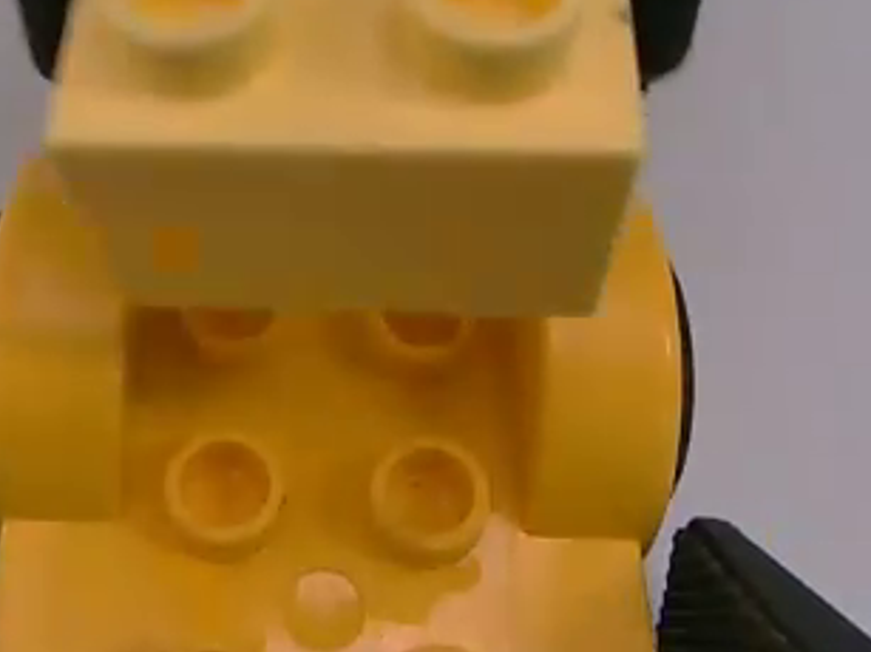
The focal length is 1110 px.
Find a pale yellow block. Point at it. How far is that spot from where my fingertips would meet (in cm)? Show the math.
Where the fingertips would meet: at (319, 594), depth ≈ 9.5 cm
Pale yellow block: at (347, 43), depth ≈ 6.3 cm
Ahead = object depth - fingertip depth = 6.3 - 9.5 = -3.2 cm
Right of the fingertips ≈ 0.1 cm
Down from the fingertips ≈ -4.3 cm
Total distance = sqrt(ahead^2 + right^2 + down^2) = sqrt((-3.2)^2 + 0.1^2 + (-4.3)^2) = 5.4 cm
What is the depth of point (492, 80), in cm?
6.0
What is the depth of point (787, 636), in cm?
7.1
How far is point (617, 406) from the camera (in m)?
0.087
